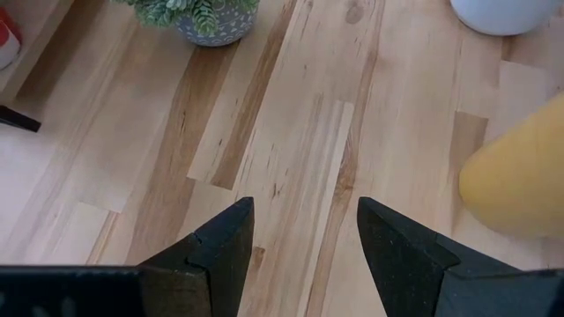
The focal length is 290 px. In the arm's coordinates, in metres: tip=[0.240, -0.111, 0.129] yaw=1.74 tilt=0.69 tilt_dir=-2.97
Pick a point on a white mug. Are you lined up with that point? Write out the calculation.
White mug: at (496, 17)
Going straight down, the gripper lands at: (298, 238)
Error right in the image ~ 0.195 m
Error up in the image ~ 0.203 m
Image right, in the arm's axes = (cos(yaw), sin(yaw)) = (cos(1.74), sin(1.74)) = (-0.168, 0.986)
Image up, in the arm's axes = (-sin(yaw), cos(yaw)) = (-0.986, -0.168)
Move = error right * image right + error up * image up = 0.195 * (-0.168, 0.986) + 0.203 * (-0.986, -0.168) = (-0.233, 0.158) m
Target = tip + move = (0.240, -0.111) + (-0.233, 0.158) = (0.007, 0.047) m
Length of the move = sqrt((-0.233)**2 + 0.158**2) = 0.282 m
Lined up (within 0.02 m)? 0.282 >= 0.02, so no
